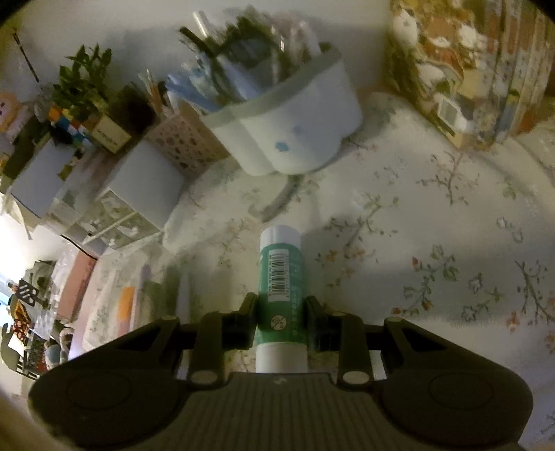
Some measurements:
(1) How far is the floral tablecloth near (434, 243) from the spot at (296, 204)? Reply in plain English.
Solution: approx 12.0 cm
(2) Which sits in front relative to the camera, the spot at (156, 265) or the floral tablecloth near (434, 243)? Reply in plain English.
Solution: The floral tablecloth near (434, 243) is nearer the lens.
(3) Is the spot at (311, 239) at a shallower depth than the spot at (498, 205)? Return a boolean.
Solution: false
